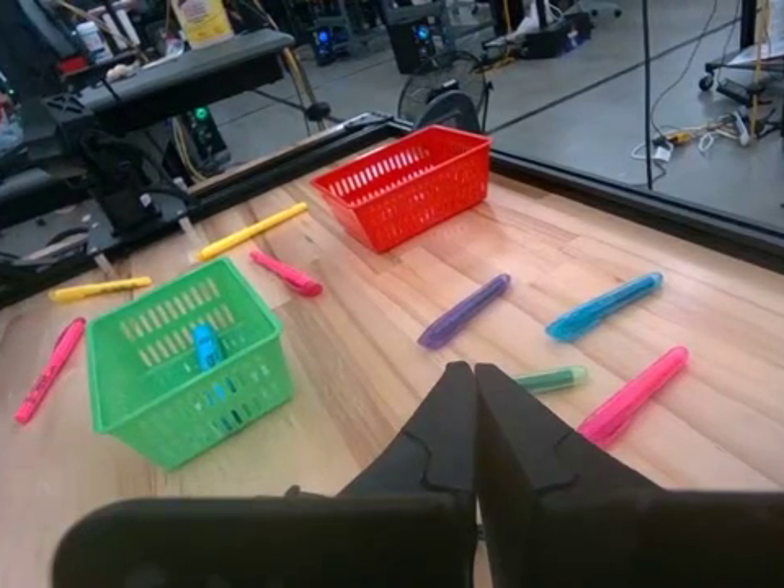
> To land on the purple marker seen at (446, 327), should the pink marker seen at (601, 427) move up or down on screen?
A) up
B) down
A)
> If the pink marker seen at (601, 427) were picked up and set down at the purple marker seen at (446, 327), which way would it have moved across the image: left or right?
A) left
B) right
A)
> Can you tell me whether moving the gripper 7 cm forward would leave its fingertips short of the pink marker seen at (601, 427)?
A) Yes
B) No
A)
